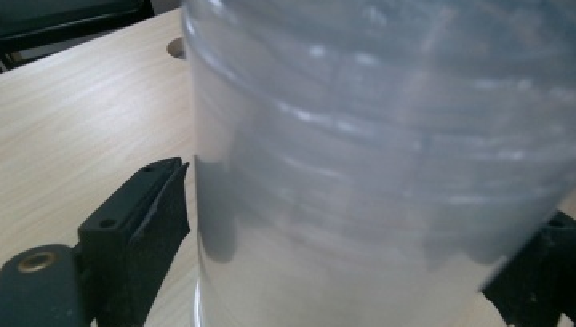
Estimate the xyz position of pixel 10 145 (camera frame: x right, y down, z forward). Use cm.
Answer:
(-21.5, -1.4, 25.8)

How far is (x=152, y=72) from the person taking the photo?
334 millimetres

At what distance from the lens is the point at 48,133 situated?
270 mm

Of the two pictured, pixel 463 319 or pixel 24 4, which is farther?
pixel 24 4

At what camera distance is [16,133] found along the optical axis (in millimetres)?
267

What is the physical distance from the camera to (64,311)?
5.1cm

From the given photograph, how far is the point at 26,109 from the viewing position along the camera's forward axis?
0.938 ft

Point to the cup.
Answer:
(400, 148)

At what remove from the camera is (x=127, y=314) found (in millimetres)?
68

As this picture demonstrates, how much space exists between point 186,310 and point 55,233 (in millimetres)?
101

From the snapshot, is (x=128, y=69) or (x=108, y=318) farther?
(x=128, y=69)

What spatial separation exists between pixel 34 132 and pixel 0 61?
0.953m

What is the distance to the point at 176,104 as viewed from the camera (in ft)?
1.000

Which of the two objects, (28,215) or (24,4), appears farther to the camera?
(24,4)

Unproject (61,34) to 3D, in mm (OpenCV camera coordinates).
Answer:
(-574, -327, 847)

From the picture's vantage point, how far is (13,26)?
793 millimetres

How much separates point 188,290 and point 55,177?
0.134m

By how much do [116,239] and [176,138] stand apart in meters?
0.225
